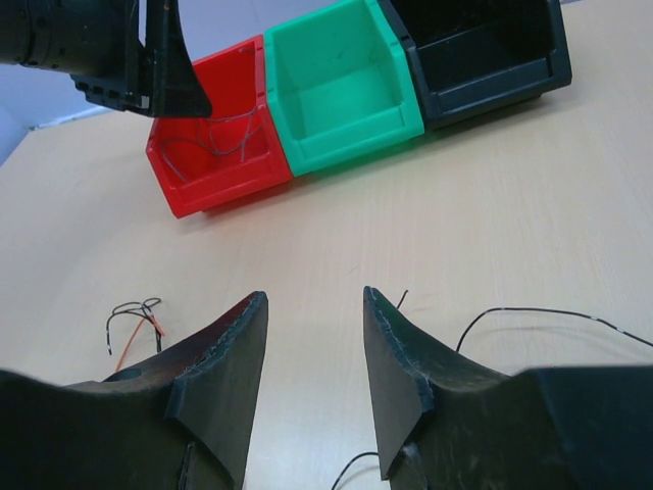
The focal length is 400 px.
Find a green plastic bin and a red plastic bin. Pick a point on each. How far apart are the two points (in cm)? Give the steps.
Green plastic bin: at (343, 104), depth: about 44.2 cm
Red plastic bin: at (209, 162), depth: about 45.2 cm
Difference across the image: about 16.2 cm
Depth difference = 45.2 - 44.2 = 1.0 cm
Distance = sqrt(difference across the image^2 + depth difference^2) = sqrt(16.2^2 + 1.0^2) = 16.2 cm
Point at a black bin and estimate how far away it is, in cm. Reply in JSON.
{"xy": [482, 56], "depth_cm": 42.0}
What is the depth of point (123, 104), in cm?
30.9
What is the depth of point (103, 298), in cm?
38.3
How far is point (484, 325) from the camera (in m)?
0.26
